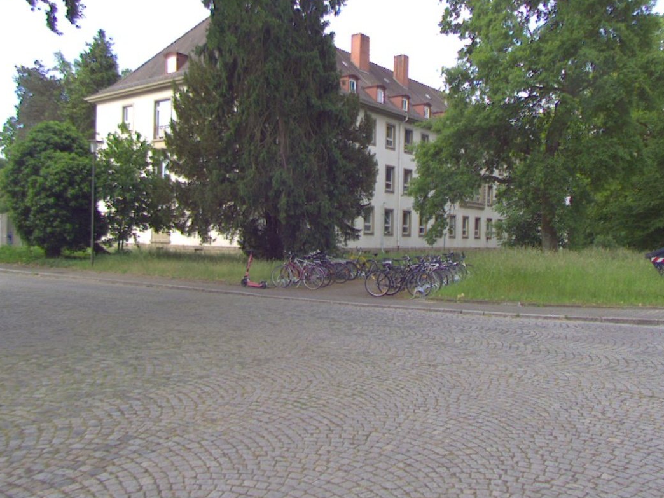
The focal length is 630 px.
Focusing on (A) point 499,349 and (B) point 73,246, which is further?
(B) point 73,246

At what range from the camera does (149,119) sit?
45.2 metres

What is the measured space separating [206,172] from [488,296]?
1443 cm

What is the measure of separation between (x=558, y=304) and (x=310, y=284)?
787cm

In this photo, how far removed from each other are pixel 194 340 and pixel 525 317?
7.44 metres

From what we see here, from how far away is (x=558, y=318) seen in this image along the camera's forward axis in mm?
13223

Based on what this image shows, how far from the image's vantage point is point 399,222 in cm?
5405

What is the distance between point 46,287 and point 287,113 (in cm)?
1296

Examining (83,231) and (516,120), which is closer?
(83,231)

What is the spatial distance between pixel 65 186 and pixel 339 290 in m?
16.3

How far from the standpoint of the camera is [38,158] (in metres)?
29.5

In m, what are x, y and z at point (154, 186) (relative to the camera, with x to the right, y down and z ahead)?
(-8.79, -3.02, 30.98)

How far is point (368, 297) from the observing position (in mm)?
17027

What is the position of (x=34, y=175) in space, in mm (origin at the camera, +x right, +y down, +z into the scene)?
(-13851, -3272, 28892)

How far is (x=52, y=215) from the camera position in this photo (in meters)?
28.6

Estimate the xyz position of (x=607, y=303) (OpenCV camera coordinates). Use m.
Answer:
(6.77, 1.28, 15.76)

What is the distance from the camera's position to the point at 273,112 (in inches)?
993

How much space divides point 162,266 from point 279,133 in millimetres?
7377

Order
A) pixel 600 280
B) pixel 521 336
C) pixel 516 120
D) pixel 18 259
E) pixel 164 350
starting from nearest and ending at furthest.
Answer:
pixel 164 350, pixel 521 336, pixel 600 280, pixel 18 259, pixel 516 120

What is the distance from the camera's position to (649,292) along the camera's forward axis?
1670 centimetres

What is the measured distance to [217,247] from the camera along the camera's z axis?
40752 millimetres

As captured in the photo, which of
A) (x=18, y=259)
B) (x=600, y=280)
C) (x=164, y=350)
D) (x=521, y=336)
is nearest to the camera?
(x=164, y=350)

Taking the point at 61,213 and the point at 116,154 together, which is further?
the point at 116,154
